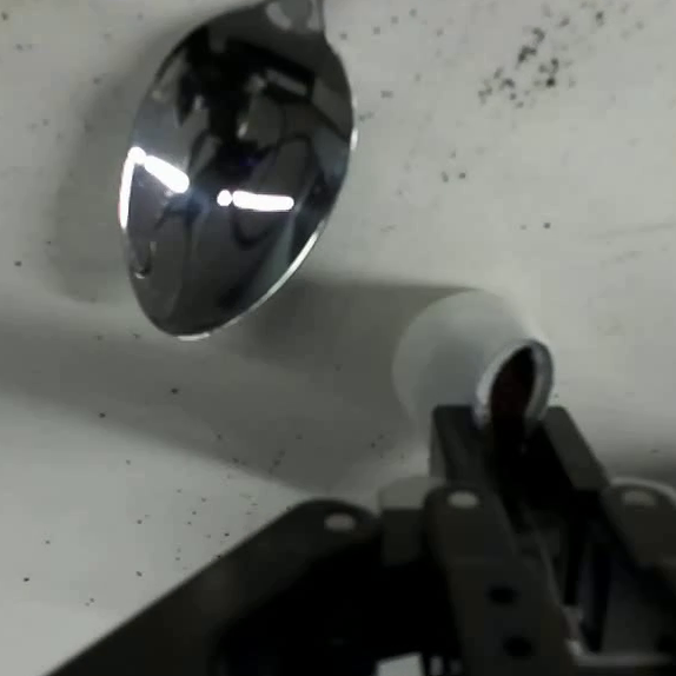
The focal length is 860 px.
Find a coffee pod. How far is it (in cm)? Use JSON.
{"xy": [443, 357], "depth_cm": 17.9}
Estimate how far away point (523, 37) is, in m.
0.165
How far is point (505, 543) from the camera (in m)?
0.114
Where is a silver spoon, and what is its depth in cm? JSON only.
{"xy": [242, 169], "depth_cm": 15.2}
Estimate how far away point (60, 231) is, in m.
0.192
